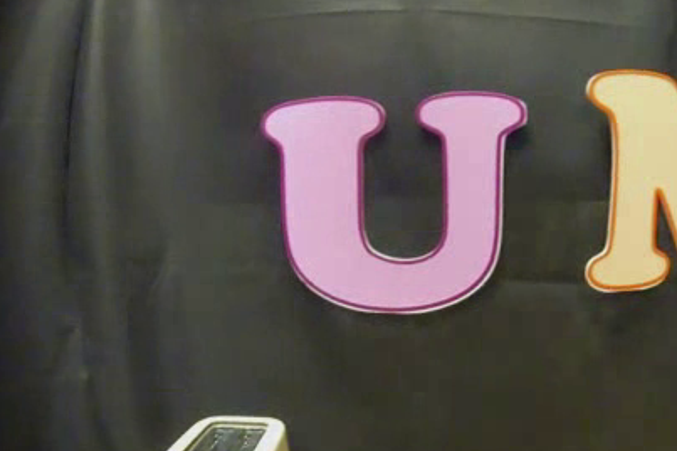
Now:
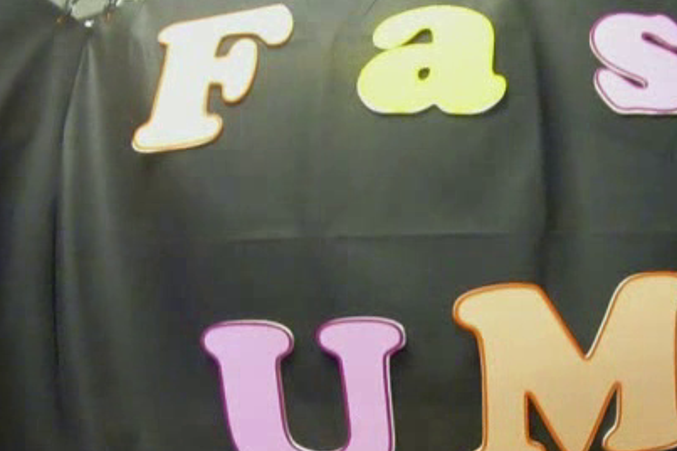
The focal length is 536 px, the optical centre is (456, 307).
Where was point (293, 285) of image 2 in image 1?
[389, 58]
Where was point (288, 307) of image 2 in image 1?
[381, 81]
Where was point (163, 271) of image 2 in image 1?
[217, 57]
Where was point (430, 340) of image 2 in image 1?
[551, 125]
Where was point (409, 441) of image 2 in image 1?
[516, 244]
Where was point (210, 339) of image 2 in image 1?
[275, 121]
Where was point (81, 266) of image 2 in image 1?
[111, 57]
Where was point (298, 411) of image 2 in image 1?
[379, 207]
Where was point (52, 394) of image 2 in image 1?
[56, 215]
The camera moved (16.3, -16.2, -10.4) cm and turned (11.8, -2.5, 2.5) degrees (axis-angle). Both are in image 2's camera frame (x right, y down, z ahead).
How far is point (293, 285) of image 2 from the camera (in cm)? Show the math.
In image 1: (389, 58)
Lens distortion: too large to triangulate
Depth ~ 72.0 cm
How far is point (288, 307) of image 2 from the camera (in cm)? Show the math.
In image 1: (381, 81)
Lens distortion: too large to triangulate
Depth ~ 72.0 cm
